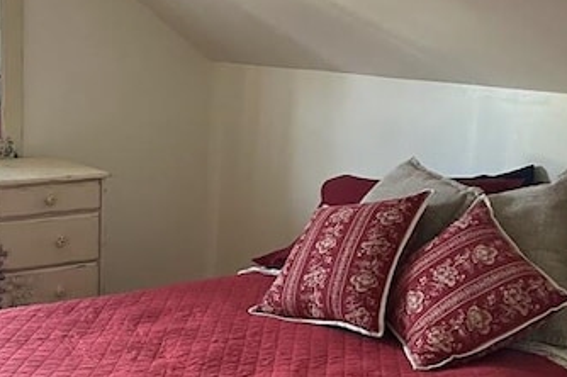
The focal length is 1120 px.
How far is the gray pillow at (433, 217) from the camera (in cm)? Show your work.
Opposite edges: (401, 256), (474, 196)
True span ≈ 26.5 cm
Span in the image = √((474 − 401)² + (256 − 196)²) = 94 px
Distance = focal length × true span ÷ span in the image = 1120 × 26.5 ÷ 94 = 315.7 cm
